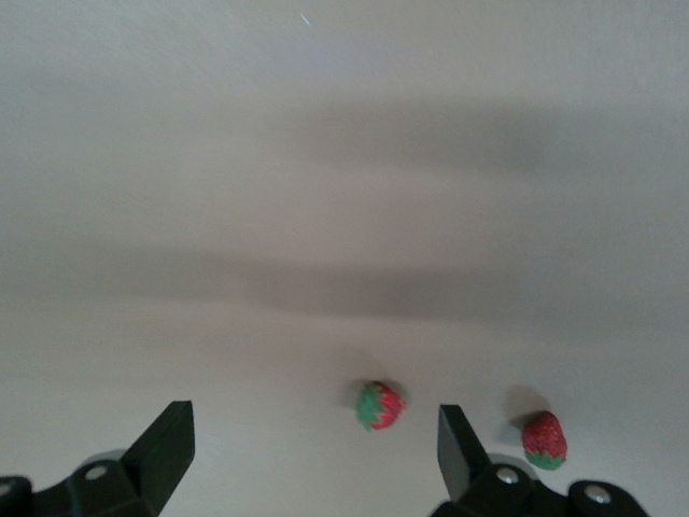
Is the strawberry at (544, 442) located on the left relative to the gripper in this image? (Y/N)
N
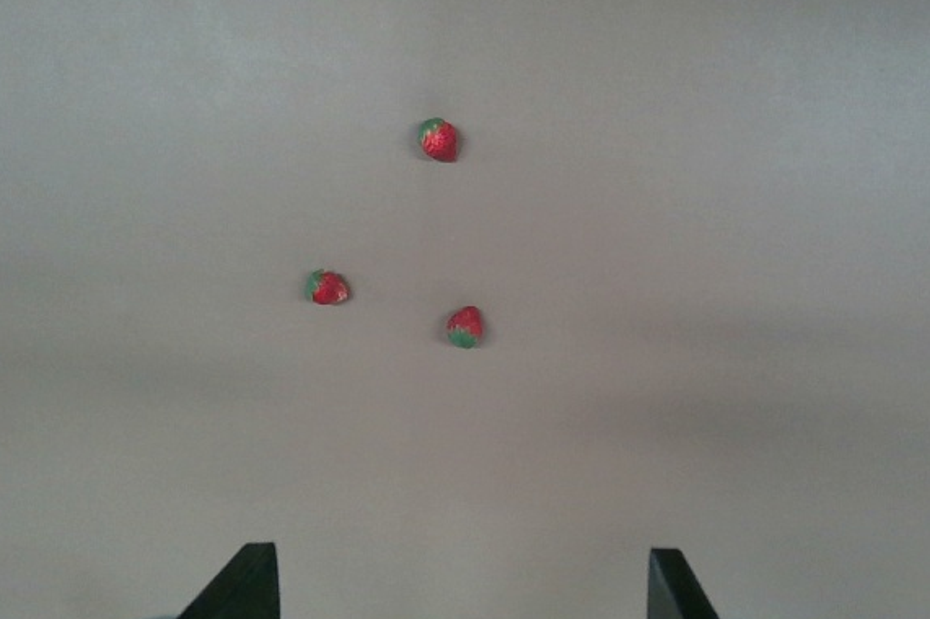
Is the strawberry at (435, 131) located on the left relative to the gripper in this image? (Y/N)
Y
